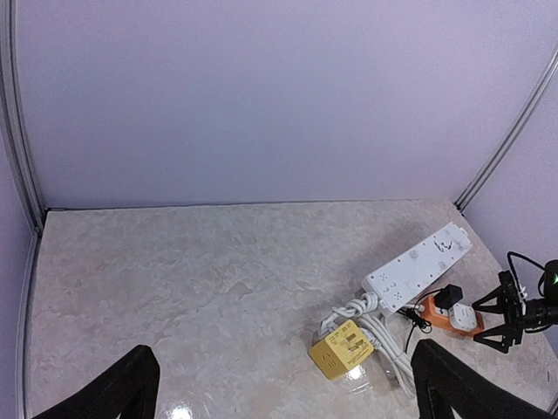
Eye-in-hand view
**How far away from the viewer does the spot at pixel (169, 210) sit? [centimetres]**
That's 54.9 centimetres.

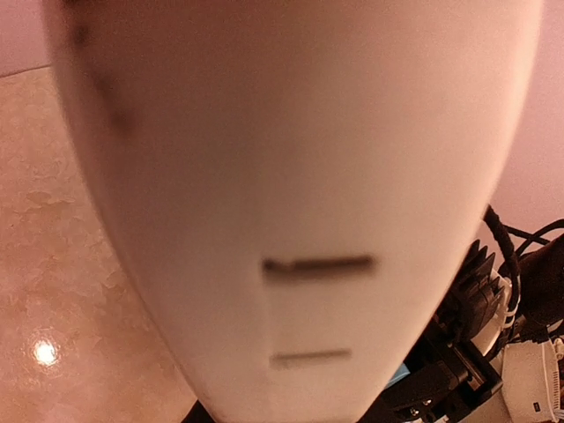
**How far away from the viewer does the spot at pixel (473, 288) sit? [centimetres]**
That's 12.1 centimetres.

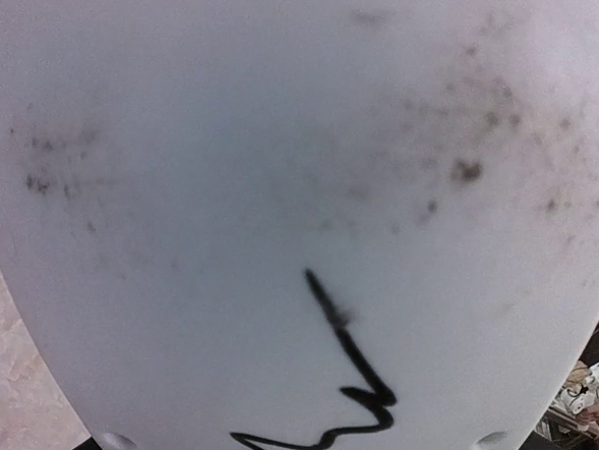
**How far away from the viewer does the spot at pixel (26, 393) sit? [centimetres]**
That's 25.7 centimetres.

